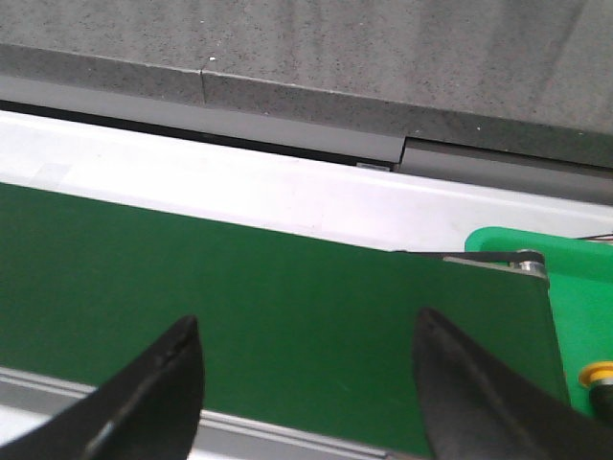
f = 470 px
Prompt: Tell me the distance from the camera to the point at column 129, row 239.
Response: The range from the camera to the point at column 129, row 239 is 0.357 m.

Prompt: What's the camera depth reading for the point at column 428, row 354?
Response: Measured from the camera, the point at column 428, row 354 is 0.103 m away.

Prompt: Quick check: how far is the point at column 129, row 239 from the point at column 428, row 354?
Response: The point at column 428, row 354 lies at a distance from the point at column 129, row 239 of about 0.300 m.

